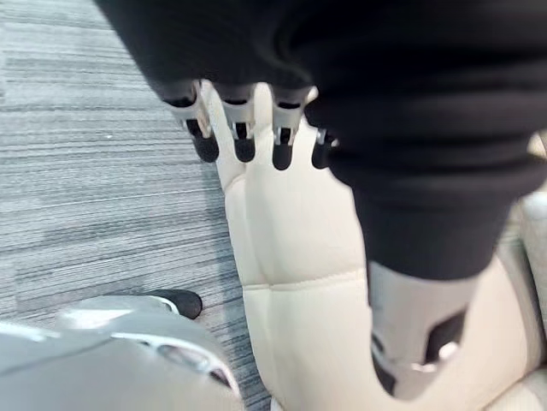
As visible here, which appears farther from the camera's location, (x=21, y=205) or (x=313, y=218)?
(x=21, y=205)

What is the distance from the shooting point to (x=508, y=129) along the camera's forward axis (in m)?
0.039

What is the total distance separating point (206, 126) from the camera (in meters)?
0.141

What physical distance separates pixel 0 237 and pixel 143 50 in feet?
2.047

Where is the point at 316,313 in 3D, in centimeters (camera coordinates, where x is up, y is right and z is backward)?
(-10.1, 3.7, -26.2)

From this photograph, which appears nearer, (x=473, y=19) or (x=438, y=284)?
(x=473, y=19)

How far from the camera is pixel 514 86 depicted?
1.46 inches

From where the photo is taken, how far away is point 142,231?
537mm

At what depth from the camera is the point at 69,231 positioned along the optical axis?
498 millimetres

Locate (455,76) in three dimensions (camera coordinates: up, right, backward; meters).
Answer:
(0.020, 0.026, -0.038)

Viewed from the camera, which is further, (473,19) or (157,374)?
(157,374)

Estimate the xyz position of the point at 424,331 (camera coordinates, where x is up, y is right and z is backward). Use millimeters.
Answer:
(-30, 37, -67)

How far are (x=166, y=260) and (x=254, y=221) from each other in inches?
11.79

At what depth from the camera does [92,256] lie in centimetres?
50.2

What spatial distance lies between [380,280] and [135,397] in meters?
0.167

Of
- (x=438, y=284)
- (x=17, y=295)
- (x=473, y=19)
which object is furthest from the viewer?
(x=17, y=295)

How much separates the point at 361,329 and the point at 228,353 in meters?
0.391

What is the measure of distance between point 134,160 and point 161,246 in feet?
0.641

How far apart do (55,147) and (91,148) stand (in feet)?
0.198

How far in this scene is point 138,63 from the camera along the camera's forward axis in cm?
7.3

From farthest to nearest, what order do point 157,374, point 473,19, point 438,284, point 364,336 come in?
point 364,336
point 157,374
point 438,284
point 473,19

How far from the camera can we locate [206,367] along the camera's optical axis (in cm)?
18.9

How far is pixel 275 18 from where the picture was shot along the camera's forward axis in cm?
4.6
